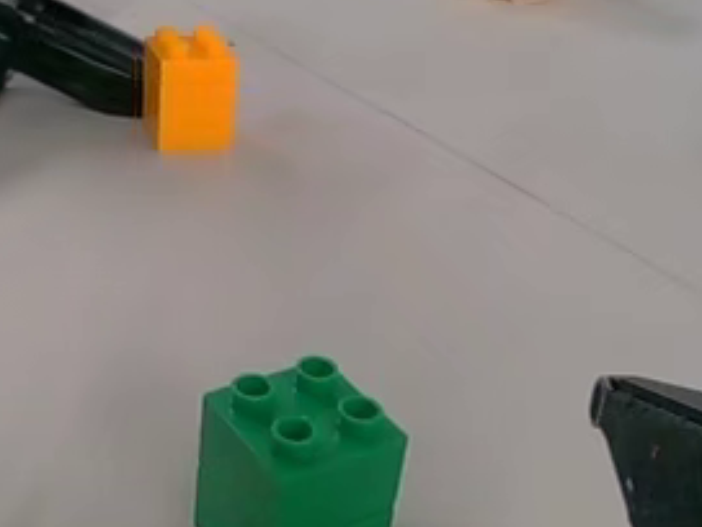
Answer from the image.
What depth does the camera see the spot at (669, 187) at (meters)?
0.433m
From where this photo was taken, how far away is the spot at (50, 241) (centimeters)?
33.6cm
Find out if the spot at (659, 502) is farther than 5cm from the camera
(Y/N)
Y
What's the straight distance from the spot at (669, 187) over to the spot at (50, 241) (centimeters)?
24.8cm
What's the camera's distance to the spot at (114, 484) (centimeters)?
23.9cm
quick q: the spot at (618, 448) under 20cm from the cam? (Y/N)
Y
